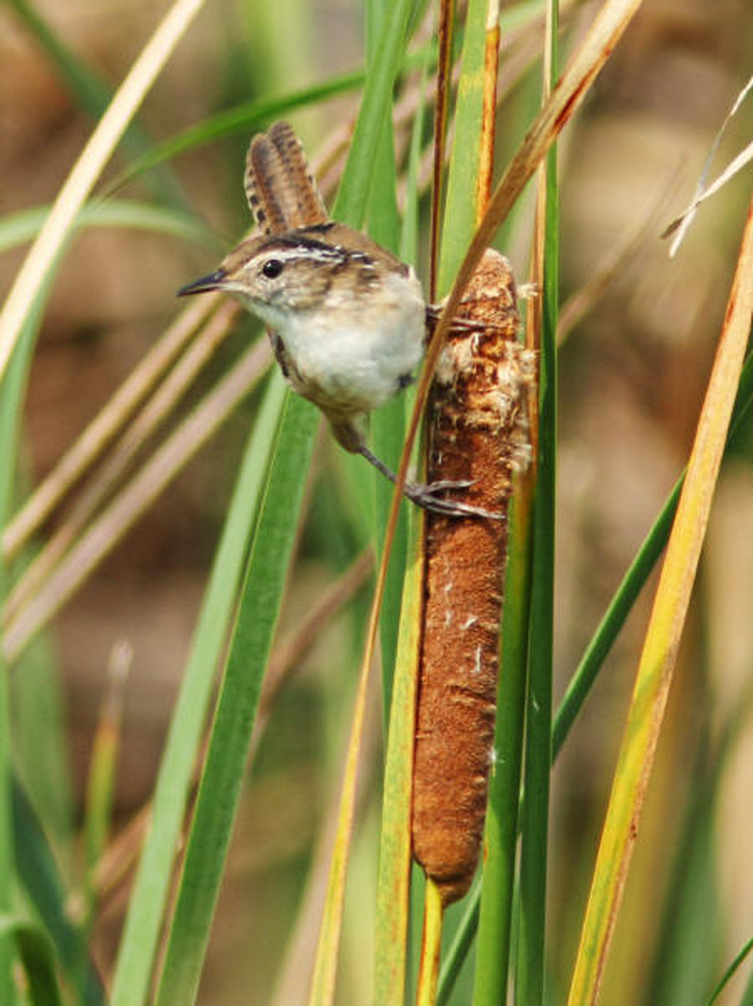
lens-to-marsh wren distance (cm)	52.3
the brown cattail spike at (x=468, y=577) longest dimension (cm)	12.6
the marsh wren - width (cm)	3.7
